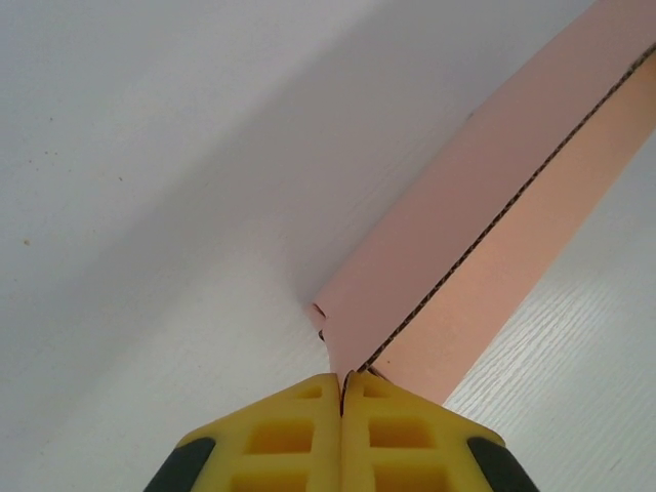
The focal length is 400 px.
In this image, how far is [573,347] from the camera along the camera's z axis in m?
0.227

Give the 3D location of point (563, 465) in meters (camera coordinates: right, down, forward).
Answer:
(0.133, 0.122, 0.221)

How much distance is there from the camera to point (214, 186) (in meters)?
0.223

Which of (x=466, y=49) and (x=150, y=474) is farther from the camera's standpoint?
(x=466, y=49)

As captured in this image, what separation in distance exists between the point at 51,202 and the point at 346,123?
16.9 centimetres

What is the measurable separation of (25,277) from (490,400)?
0.262 metres

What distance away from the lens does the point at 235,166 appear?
0.224 meters

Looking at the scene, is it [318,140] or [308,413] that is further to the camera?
[318,140]

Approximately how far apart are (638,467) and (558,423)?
51mm

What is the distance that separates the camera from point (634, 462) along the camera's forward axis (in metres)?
0.223

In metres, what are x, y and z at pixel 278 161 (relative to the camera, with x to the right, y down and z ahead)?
(-0.026, -0.047, 0.226)

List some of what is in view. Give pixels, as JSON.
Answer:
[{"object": "paper box", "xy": [482, 236]}]

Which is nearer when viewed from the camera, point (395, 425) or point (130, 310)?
point (395, 425)

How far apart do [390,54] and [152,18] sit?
13.8 cm

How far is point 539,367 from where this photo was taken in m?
0.225

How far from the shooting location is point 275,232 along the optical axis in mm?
222

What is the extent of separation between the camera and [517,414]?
222mm

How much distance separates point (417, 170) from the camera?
230 mm
